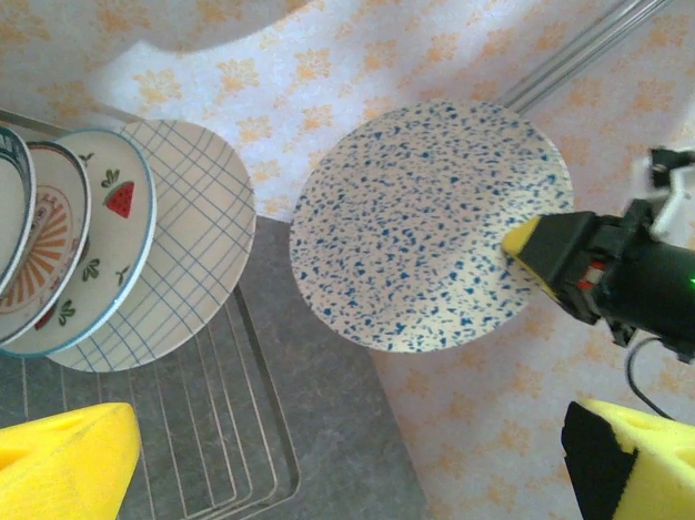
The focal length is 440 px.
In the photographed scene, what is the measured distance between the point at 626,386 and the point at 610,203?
26.7 centimetres

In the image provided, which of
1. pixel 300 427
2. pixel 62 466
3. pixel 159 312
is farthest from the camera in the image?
pixel 300 427

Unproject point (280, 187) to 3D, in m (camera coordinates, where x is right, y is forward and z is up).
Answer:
(-0.116, 0.752, 0.124)

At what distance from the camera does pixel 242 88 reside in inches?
21.63

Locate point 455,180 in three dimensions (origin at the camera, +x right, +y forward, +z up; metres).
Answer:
(0.097, 0.393, 0.072)

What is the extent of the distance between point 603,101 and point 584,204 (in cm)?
16.3

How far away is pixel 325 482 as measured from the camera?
0.578 metres

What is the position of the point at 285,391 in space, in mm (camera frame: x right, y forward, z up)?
(-87, 612, -186)

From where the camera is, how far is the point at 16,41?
41.2cm

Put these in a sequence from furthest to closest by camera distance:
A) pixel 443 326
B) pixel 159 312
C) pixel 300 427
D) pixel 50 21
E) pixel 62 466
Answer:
pixel 300 427
pixel 50 21
pixel 159 312
pixel 443 326
pixel 62 466

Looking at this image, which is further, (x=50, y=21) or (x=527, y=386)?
(x=527, y=386)

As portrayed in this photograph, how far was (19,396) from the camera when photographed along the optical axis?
1.250ft

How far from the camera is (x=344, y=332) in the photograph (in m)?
0.366

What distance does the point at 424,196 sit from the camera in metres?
0.401

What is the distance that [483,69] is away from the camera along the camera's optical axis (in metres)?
0.672

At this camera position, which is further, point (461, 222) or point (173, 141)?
point (173, 141)

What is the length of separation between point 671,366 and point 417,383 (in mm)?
390

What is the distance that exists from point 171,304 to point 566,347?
577 mm

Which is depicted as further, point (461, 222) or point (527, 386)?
point (527, 386)

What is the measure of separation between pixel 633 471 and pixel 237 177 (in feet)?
1.248

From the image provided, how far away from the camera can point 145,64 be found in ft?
1.566

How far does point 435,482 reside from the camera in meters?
0.767

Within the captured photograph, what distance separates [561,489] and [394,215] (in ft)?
1.743
